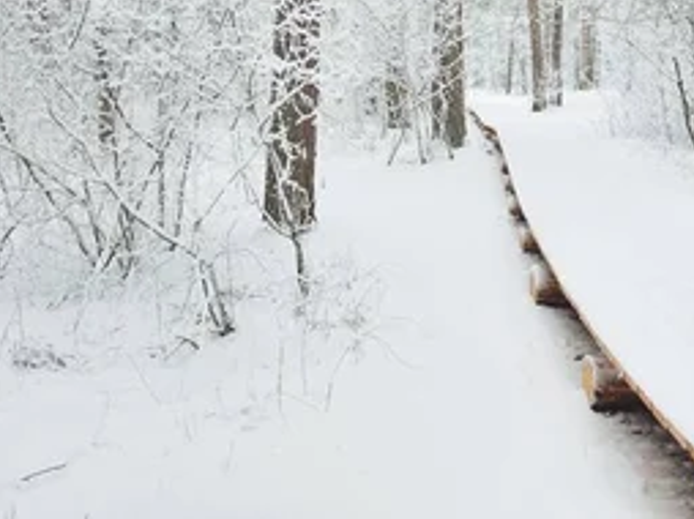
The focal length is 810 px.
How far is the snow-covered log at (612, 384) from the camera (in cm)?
410.7
